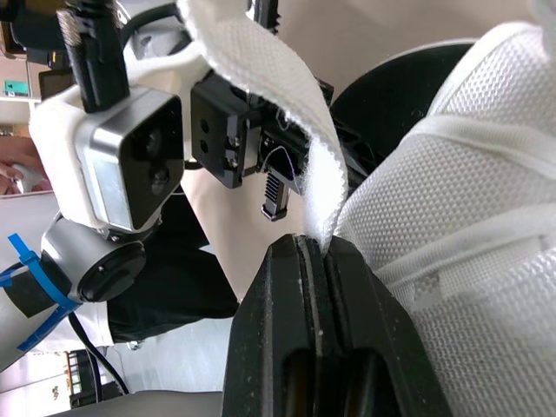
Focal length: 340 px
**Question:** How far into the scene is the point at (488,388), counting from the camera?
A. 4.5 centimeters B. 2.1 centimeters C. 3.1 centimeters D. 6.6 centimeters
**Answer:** D

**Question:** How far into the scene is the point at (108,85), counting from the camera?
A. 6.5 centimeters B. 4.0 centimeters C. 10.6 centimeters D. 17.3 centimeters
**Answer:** C

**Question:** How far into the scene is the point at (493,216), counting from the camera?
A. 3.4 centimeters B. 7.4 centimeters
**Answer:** B

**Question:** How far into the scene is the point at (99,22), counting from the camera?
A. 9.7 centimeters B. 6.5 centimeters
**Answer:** A

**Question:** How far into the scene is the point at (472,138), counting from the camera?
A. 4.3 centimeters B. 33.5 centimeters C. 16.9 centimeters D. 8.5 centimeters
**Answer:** D

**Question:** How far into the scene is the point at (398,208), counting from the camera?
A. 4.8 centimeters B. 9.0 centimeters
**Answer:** B

